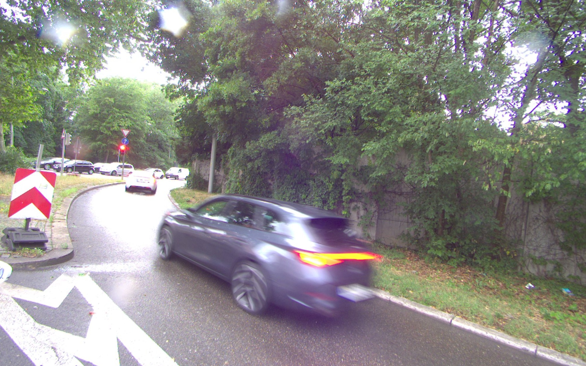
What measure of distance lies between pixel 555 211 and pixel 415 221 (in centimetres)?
318

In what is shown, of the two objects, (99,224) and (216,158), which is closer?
(99,224)

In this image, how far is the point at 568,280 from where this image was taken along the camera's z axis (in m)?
6.97

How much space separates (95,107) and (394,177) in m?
58.2

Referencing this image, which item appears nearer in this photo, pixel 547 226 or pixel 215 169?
pixel 547 226

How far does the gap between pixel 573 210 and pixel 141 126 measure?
60.7m

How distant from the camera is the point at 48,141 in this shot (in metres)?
52.0

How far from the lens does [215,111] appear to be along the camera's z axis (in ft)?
31.9

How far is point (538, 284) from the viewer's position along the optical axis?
646 cm

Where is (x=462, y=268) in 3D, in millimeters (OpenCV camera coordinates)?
(4062, 1806, 7274)

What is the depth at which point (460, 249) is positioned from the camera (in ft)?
25.6

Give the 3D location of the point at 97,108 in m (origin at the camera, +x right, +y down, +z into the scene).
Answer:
(-33.74, -13.69, 51.68)

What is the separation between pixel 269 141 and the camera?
28.0 feet

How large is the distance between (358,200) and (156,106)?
6665 centimetres

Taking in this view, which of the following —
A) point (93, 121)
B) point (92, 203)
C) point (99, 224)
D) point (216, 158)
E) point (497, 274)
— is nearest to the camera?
point (497, 274)

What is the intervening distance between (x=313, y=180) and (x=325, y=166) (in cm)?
65

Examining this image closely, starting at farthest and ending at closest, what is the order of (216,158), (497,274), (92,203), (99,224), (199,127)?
(216,158) > (199,127) > (92,203) > (99,224) > (497,274)

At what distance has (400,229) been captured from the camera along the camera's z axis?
399 inches

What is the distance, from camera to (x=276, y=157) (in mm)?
9038

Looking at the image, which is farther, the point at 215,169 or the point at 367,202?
the point at 215,169

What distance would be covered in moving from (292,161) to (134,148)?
59.3 metres

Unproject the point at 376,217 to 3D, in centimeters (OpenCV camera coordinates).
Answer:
(258, 81, 945)

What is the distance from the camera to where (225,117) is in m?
10.1
